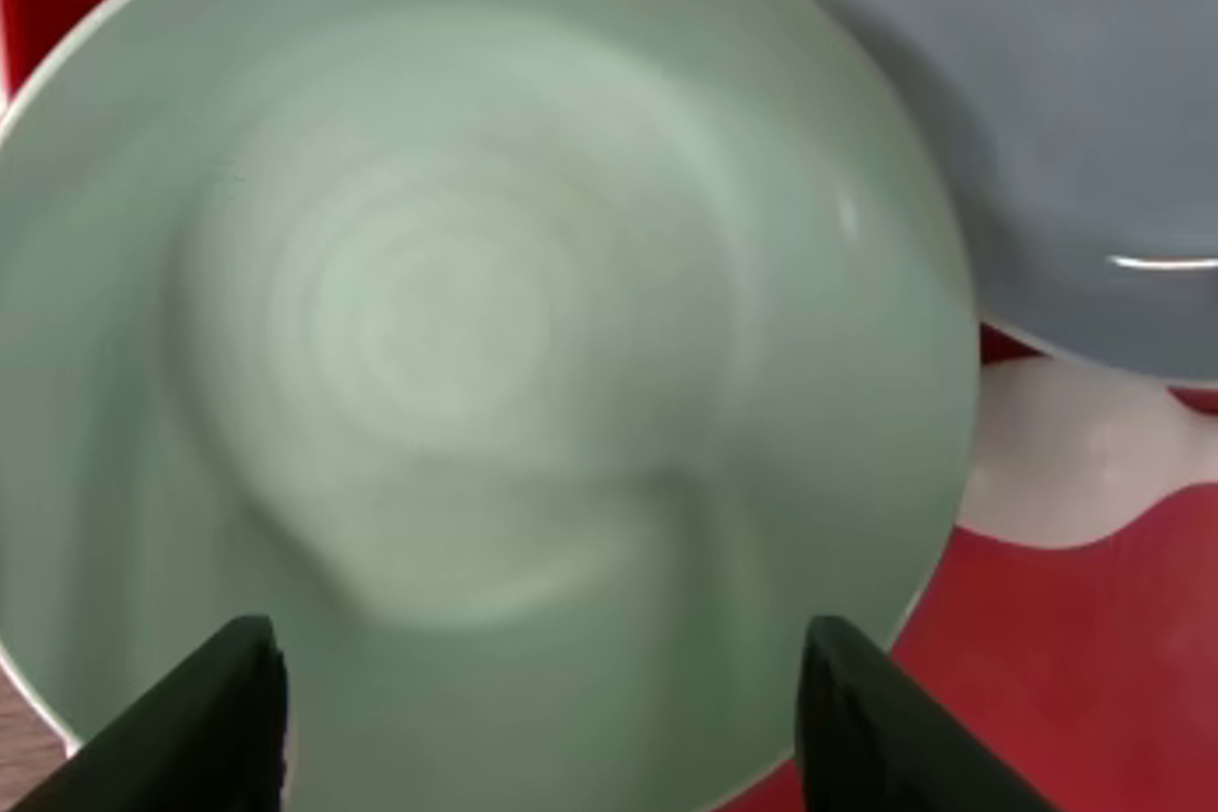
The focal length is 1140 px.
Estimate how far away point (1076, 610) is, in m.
0.203
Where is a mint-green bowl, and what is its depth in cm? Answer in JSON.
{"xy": [453, 337], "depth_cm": 17.3}
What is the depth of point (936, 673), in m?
0.201
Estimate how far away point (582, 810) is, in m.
0.146
